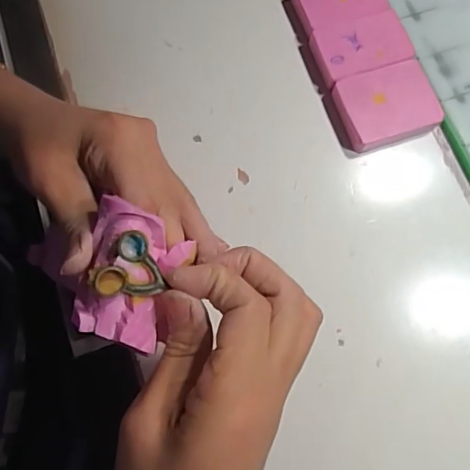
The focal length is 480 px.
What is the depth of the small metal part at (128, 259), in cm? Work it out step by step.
Opposite edges: (90, 280), (165, 280)
Actual size ≈ 3.3 cm
Size in the image = 165 - 90 = 75 px
Depth = focal length × actual size / size in the image = 480 × 3.3 / 75 = 21.1 cm
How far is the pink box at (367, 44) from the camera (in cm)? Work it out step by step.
Opposite edges: (314, 64), (405, 30)
Actual size ≈ 7.5 cm
Size in the image = √((405 - 314)² + (64 - 30)²) = 97 px
Depth = focal length × actual size / size in the image = 480 × 7.5 / 97 = 37.1 cm
